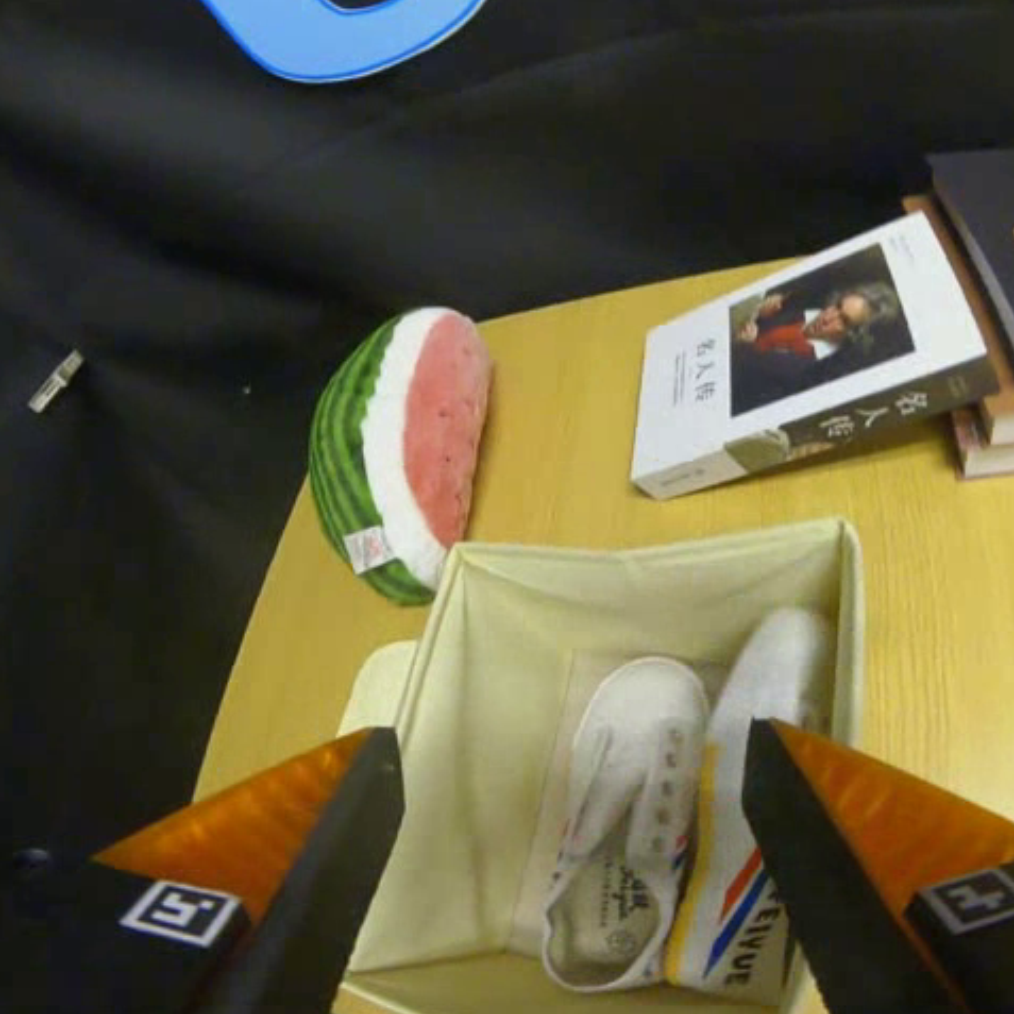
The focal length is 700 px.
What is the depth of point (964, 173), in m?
0.464
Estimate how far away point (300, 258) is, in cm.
74.8
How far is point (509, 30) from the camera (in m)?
0.532
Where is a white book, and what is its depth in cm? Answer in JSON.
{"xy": [804, 358], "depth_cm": 45.1}
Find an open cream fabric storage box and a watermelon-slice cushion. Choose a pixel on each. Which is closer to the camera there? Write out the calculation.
Open cream fabric storage box: pixel (496, 679), depth ≈ 39.0 cm
Watermelon-slice cushion: pixel (400, 449), depth ≈ 52.7 cm
Comparison: 39.0 < 52.7
Closer to the camera: open cream fabric storage box
